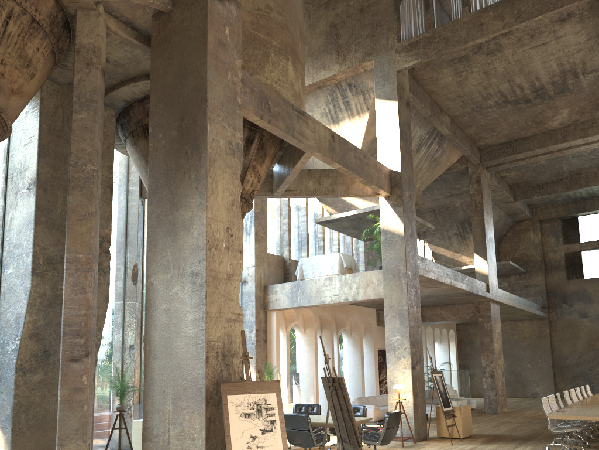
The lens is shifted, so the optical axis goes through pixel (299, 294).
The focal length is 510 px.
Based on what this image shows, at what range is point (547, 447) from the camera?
952cm

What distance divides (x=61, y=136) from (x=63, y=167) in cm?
52

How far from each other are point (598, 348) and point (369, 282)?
16.7 metres

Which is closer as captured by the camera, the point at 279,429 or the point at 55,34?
the point at 279,429

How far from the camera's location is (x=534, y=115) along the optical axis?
52.8ft

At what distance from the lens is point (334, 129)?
14.8m

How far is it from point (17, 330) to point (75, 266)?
243 centimetres

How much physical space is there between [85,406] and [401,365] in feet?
24.4

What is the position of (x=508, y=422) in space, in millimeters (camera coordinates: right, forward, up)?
(6071, 14925, -3697)

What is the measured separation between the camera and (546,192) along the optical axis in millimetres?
22175

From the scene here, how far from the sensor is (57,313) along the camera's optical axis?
26.6 feet

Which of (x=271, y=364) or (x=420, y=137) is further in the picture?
(x=420, y=137)

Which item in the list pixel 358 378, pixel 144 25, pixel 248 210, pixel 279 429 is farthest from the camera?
pixel 358 378

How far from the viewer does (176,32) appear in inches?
261

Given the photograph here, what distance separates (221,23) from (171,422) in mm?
4937

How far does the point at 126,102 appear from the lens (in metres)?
9.02

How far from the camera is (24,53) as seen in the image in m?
6.38

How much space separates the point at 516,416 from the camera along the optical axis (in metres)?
16.4

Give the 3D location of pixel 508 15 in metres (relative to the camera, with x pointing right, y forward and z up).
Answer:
(4.50, 11.05, 5.99)

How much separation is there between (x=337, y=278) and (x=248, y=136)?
16.8ft

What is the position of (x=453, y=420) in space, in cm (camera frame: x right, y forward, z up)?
(351, 1176, -287)

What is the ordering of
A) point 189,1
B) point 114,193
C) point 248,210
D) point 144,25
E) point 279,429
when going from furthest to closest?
point 114,193 > point 248,210 > point 144,25 > point 189,1 > point 279,429

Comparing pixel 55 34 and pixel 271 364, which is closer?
pixel 55 34
